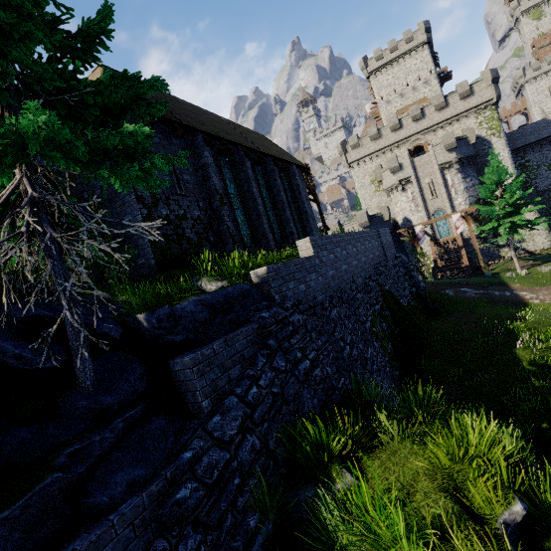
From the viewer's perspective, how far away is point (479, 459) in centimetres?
401

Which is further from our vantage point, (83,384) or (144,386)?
(144,386)

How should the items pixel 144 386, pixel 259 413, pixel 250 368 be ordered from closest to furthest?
pixel 144 386 < pixel 259 413 < pixel 250 368

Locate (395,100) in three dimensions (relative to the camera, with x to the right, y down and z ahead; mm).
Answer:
(20826, -30289, 54222)

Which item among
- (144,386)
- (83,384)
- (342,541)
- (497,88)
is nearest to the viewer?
(342,541)

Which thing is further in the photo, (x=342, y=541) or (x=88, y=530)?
(x=342, y=541)

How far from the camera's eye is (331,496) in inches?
174

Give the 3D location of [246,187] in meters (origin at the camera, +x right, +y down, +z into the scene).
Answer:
(-1.47, -4.48, 16.21)

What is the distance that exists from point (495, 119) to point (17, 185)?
166 ft

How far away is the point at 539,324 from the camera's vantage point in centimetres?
1516

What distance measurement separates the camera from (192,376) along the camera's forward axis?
5160 millimetres

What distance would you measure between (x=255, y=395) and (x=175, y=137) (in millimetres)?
11286

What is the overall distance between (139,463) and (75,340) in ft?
6.44

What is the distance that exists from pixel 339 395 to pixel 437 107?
46.7m

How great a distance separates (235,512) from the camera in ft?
15.4

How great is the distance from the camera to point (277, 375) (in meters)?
6.41

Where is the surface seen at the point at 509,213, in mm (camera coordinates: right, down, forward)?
(21290, -5656, 28068)

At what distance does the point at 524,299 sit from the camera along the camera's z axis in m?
20.8

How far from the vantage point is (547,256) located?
32.2 meters

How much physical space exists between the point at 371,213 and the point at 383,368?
41.2 metres

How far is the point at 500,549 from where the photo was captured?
3351 millimetres

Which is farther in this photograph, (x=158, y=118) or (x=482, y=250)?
(x=482, y=250)

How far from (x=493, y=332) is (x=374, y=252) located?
688 centimetres
